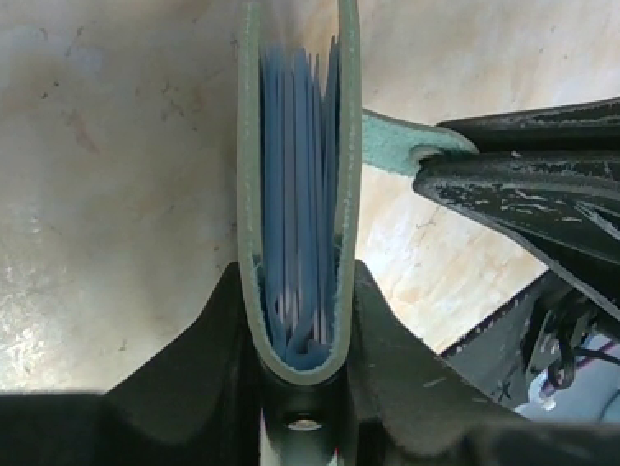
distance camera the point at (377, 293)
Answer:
It's 12.3 centimeters away.
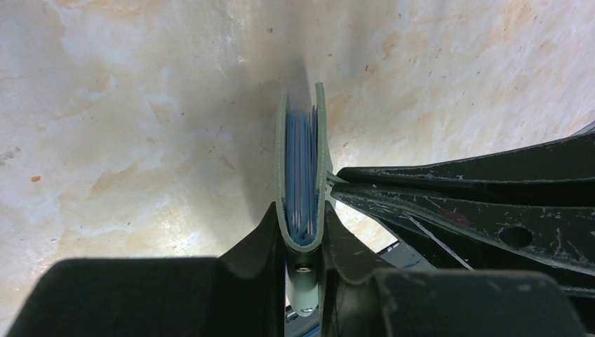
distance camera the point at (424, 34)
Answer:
It's 18.0 centimeters away.
